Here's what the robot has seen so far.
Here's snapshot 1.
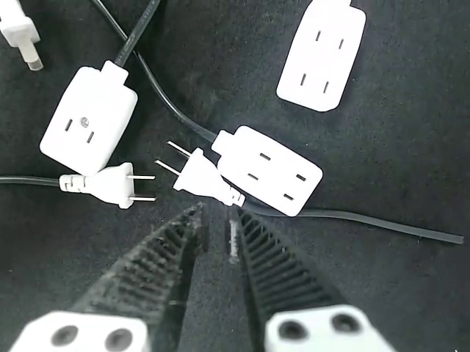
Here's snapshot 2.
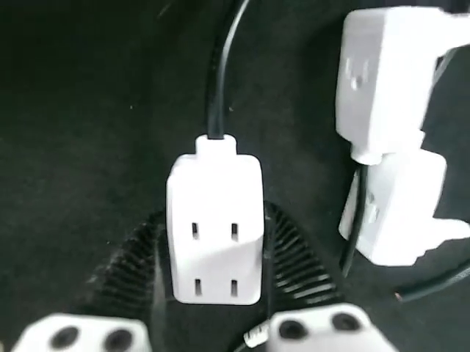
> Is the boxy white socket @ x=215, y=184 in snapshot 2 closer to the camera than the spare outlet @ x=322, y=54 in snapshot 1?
yes
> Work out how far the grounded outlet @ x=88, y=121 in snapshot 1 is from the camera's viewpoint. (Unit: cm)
16.5 centimeters
